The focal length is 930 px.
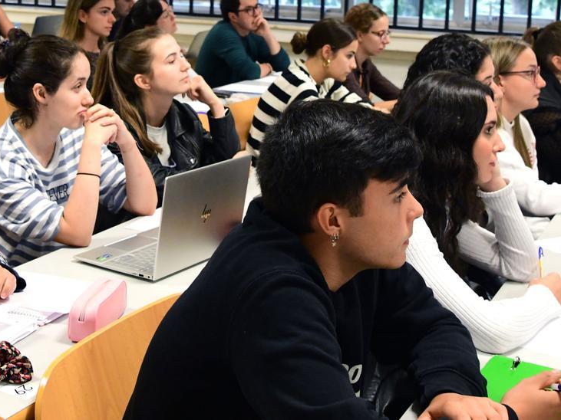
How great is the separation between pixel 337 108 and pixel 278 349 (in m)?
0.36

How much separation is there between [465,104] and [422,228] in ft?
1.25

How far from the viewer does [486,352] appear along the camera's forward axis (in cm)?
177

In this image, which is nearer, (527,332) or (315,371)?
(315,371)

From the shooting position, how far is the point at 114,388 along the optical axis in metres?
1.51

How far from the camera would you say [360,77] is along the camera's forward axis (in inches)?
220

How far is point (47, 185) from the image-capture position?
98.8 inches

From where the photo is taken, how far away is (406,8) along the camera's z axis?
269 inches

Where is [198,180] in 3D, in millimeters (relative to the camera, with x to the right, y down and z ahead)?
(-183, -66, 2070)

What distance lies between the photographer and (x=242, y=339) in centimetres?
120

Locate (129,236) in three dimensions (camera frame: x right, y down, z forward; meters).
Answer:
(-0.40, 0.07, 2.44)

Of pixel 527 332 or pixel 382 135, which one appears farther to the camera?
pixel 527 332

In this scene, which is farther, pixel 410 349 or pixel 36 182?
pixel 36 182

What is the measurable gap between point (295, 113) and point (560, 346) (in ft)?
2.58

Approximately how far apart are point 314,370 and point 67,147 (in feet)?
5.22

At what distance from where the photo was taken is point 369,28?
5.40 metres

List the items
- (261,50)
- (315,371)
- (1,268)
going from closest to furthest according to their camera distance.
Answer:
1. (315,371)
2. (1,268)
3. (261,50)

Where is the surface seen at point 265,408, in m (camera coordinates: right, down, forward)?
(-0.02, 0.25, 1.19)

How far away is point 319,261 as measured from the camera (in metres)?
1.36

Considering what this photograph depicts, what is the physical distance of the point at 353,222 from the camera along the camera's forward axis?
1312mm

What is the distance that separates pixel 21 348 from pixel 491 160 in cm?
112

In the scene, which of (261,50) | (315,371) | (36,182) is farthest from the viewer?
(261,50)

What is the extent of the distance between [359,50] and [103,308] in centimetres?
402
